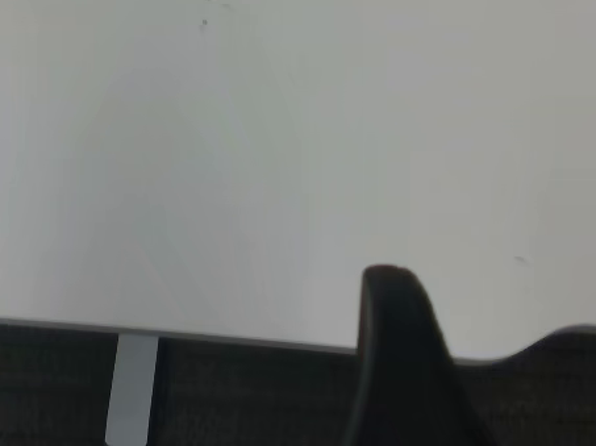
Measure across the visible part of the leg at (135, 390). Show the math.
True size ~ 6.2 cm
Opposite edges: (111, 388), (152, 393)
Size in the image = sqrt((152 - 111)**2 + (393 - 388)**2) = 41 px
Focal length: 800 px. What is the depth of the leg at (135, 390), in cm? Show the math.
Depth = focal length * true size / size in the image = 800 * 6.2 / 41 = 121.0 cm
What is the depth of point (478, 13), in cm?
55.9
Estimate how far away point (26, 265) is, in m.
0.483
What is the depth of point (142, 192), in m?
0.502
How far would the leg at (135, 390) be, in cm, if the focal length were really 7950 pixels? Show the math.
Depth = focal length * true size / size in the image = 7950 * 6.2 / 41 = 1202.2 cm
